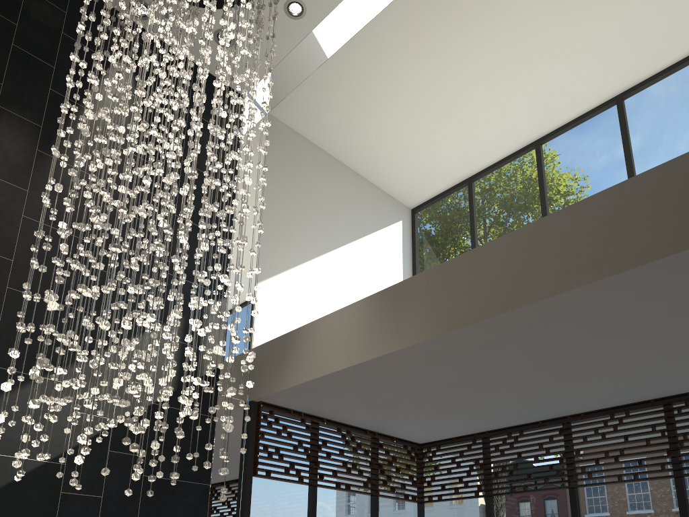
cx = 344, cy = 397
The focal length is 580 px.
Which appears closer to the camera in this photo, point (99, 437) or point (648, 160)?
point (99, 437)

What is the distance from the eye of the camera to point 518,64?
5.40m

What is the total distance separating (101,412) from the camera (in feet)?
10.3

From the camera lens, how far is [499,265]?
343 cm

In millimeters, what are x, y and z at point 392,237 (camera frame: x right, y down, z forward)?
(590, -1968, 7111)

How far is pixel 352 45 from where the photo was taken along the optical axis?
5.25 m

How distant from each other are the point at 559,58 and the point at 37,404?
5.36m

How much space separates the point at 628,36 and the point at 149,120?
167 inches

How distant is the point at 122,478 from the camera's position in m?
4.15

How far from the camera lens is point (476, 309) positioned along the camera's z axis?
137 inches

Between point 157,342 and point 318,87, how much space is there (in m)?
3.55

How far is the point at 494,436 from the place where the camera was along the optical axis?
583 cm

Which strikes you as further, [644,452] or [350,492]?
[350,492]

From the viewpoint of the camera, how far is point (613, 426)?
196 inches

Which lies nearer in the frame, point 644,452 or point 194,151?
point 194,151

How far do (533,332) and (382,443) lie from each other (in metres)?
2.72

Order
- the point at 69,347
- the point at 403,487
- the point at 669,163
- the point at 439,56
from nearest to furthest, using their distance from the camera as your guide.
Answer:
1. the point at 69,347
2. the point at 669,163
3. the point at 439,56
4. the point at 403,487

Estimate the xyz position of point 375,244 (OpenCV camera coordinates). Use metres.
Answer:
(0.36, -1.81, 6.83)

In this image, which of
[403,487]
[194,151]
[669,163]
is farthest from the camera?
[403,487]

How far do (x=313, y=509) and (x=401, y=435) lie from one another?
1.39 meters

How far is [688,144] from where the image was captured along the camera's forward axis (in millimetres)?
5126

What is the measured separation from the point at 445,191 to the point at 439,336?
4.17m

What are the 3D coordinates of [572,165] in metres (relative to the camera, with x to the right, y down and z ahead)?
(2.34, -2.37, 5.94)
